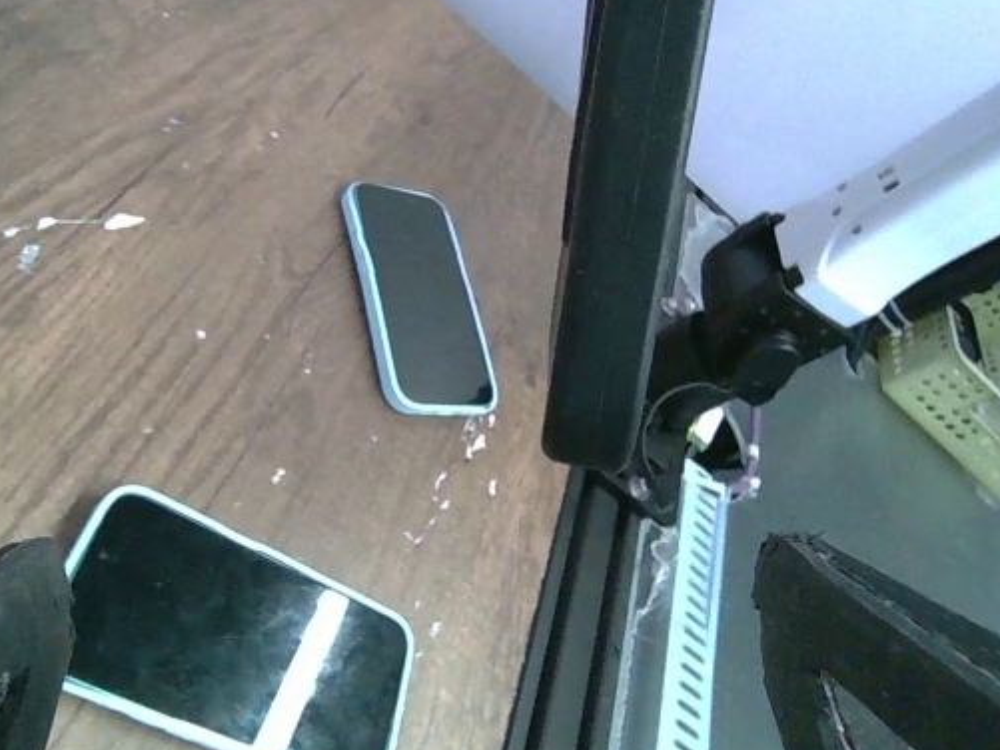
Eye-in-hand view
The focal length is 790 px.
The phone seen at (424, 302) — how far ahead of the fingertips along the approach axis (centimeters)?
34.8
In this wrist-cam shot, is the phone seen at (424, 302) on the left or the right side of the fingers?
right
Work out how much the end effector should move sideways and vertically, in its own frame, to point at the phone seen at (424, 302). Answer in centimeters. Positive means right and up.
[1.0, -12.3]
